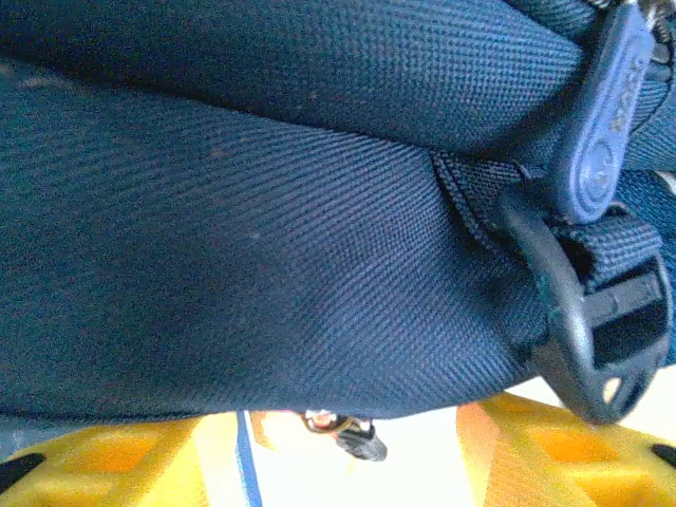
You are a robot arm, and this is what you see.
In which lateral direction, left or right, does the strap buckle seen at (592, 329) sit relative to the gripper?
Right!
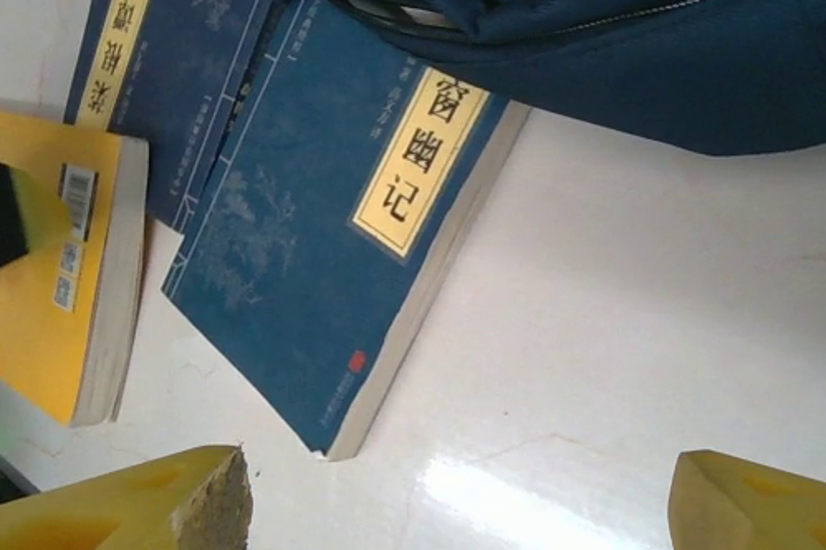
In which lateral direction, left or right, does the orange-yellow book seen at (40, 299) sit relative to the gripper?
Left!
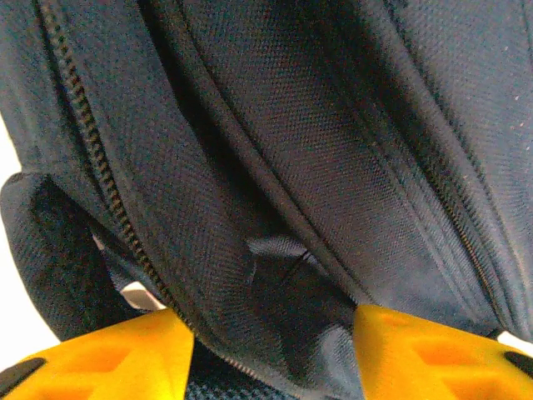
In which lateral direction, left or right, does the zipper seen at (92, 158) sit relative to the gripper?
Left!
